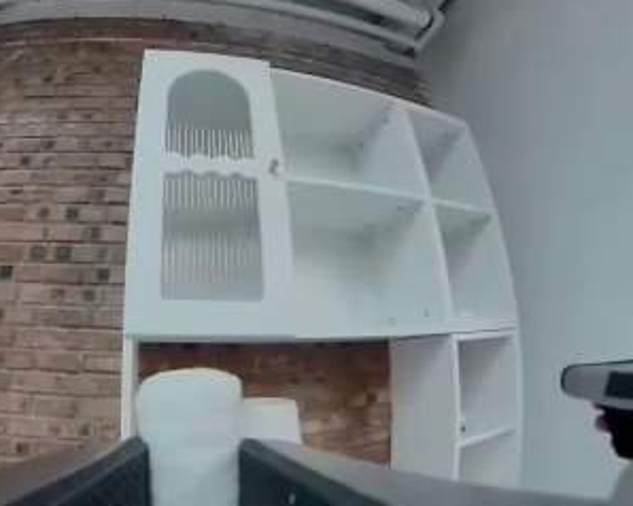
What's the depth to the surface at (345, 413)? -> Looks like 92.6 centimeters.
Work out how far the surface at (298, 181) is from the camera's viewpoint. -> Its depth is about 70.7 centimeters.
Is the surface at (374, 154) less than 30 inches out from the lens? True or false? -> False.
